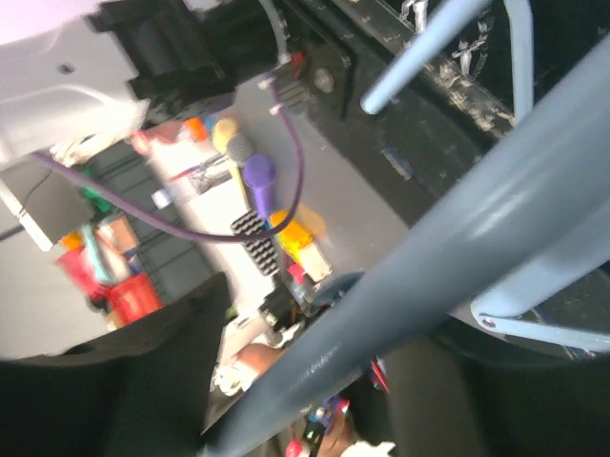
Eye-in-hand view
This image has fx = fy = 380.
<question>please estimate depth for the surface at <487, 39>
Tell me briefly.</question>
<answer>Close to 17.2 centimetres.</answer>
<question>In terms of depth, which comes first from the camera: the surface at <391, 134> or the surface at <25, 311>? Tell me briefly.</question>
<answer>Should be the surface at <391, 134>.</answer>
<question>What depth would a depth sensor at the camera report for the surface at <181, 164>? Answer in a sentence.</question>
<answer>Its depth is about 247.1 centimetres.</answer>
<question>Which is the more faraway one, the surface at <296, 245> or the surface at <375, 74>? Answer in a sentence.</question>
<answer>The surface at <296, 245> is the farther one.</answer>
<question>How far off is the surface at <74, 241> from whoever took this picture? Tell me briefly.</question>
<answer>Maybe 233.7 centimetres.</answer>
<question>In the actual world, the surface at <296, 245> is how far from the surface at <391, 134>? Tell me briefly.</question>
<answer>Just about 34.8 centimetres.</answer>
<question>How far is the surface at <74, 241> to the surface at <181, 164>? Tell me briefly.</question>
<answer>Roughly 82.4 centimetres in a straight line.</answer>
